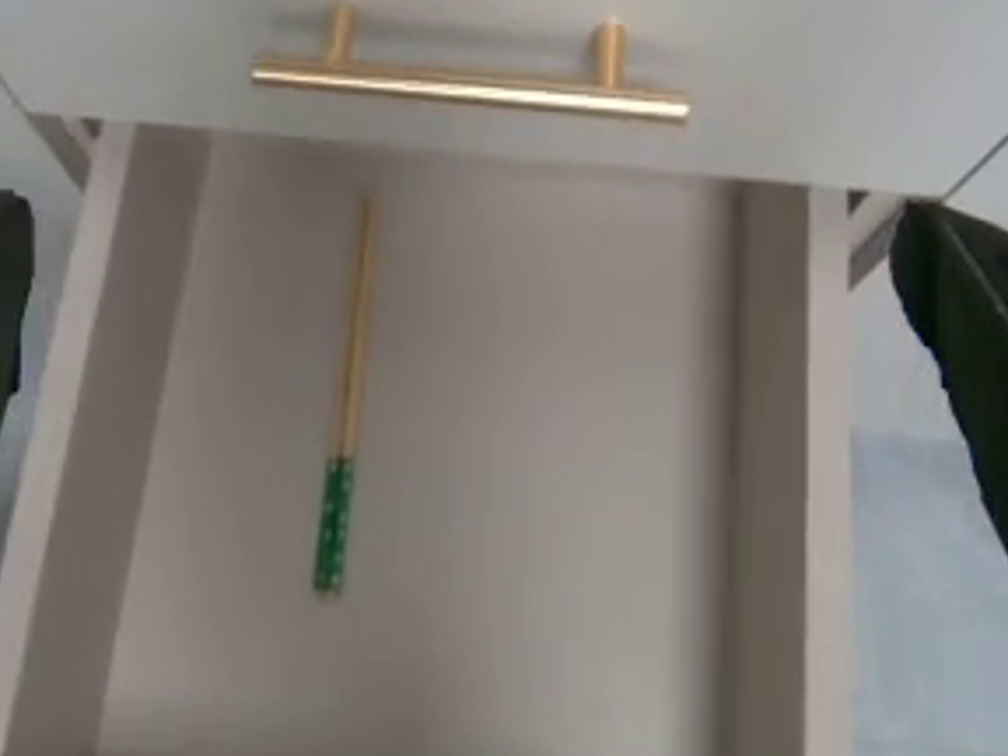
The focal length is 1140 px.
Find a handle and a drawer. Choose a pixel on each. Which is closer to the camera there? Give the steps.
Handle: at (596, 99), depth ≈ 41.5 cm
Drawer: at (558, 698), depth ≈ 59.6 cm
Depths: 41.5 < 59.6
Answer: handle
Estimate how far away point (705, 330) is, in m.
0.661
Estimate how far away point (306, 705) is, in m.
0.599
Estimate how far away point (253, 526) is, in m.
0.631
